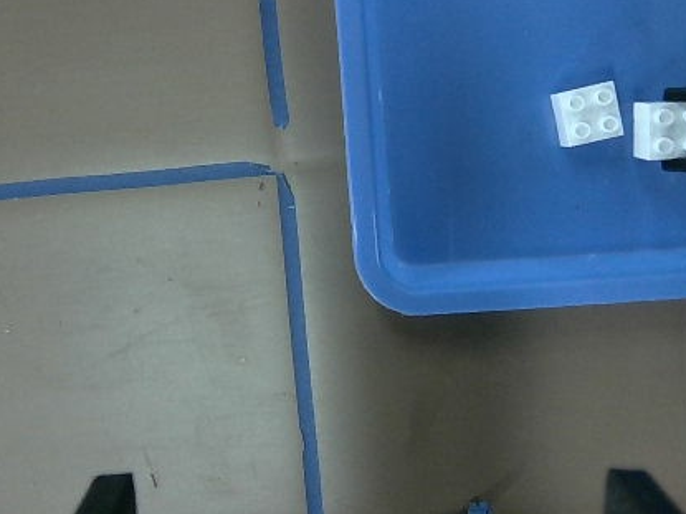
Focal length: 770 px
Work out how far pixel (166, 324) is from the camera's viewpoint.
486 mm, roughly.
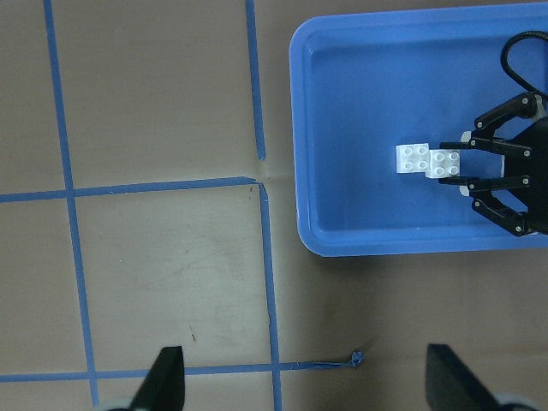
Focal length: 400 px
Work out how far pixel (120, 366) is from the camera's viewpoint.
515 mm, roughly.
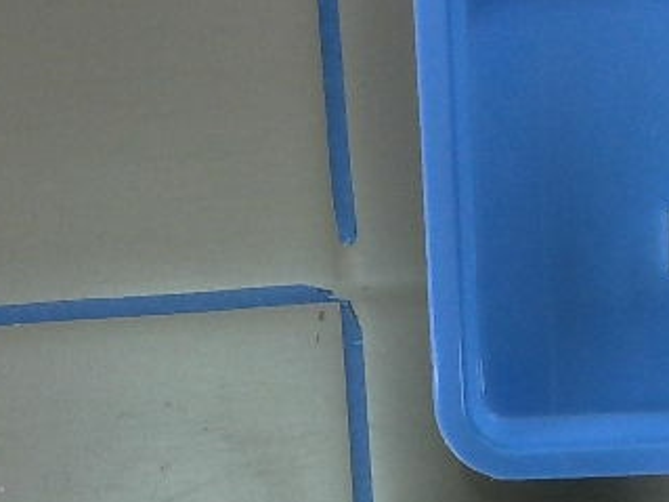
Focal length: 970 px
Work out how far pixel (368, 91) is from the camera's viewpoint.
485 mm, roughly.
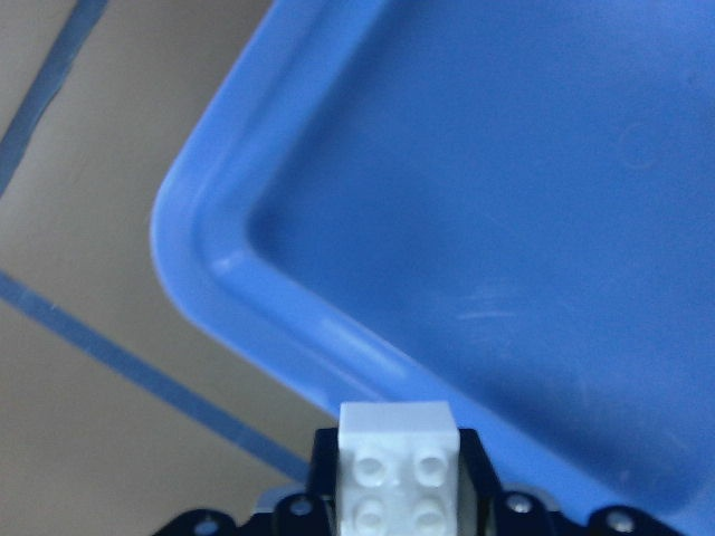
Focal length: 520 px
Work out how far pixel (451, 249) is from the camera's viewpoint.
203 mm, roughly.
